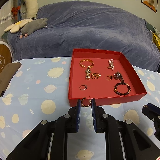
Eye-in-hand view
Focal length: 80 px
From where the camera is, is the dark watch at (118,75) the more distant one compared to the red tray at (106,101)? Return a boolean.

true

how far away is pixel (83,147) from the camera in this shot

approx. 12.8 centimeters

Determine the distance from pixel (83,147) to the red tray at (106,101).

approx. 13.3 centimeters

